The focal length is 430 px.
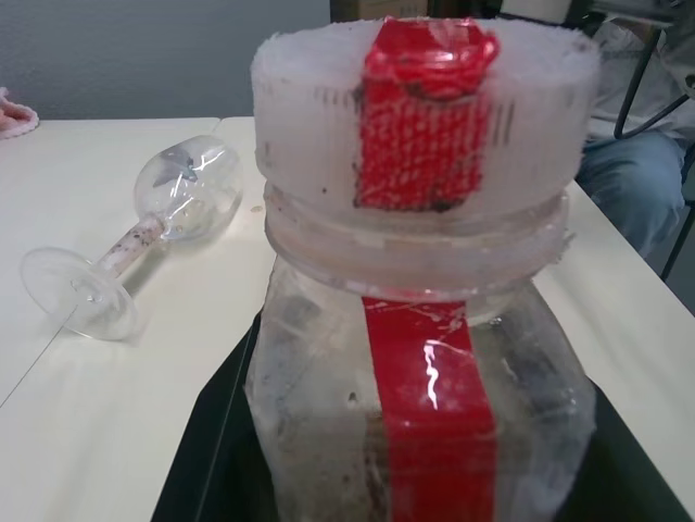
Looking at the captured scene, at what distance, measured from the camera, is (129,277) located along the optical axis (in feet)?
1.016

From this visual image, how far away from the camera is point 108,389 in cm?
23.4

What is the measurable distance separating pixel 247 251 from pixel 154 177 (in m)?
0.085

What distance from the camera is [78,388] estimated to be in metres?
0.234

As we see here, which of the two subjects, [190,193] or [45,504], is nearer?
[45,504]

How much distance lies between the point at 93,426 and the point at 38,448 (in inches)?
0.97

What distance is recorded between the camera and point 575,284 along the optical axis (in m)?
0.292

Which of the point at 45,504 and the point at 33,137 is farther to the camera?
the point at 33,137

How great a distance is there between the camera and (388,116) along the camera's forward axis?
61 mm

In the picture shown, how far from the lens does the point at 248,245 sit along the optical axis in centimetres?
33.9

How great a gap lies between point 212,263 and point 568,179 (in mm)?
289

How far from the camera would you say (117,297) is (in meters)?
0.243

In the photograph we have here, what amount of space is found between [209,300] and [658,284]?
0.309 metres

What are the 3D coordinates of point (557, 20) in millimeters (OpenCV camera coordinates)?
(111, -128, 223)

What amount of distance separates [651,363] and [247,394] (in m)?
0.259

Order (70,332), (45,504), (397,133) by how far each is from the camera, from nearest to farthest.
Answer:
(397,133) → (45,504) → (70,332)

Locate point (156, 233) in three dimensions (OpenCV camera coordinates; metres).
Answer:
(-0.130, -0.020, 0.292)

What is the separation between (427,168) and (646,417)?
0.734 ft

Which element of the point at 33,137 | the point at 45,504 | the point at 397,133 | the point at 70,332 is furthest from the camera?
the point at 33,137

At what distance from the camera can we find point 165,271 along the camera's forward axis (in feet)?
1.031

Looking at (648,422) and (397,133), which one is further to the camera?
(648,422)

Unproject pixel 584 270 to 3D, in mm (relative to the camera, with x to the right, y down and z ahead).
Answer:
(170, 5, 306)

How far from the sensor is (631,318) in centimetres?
26.8
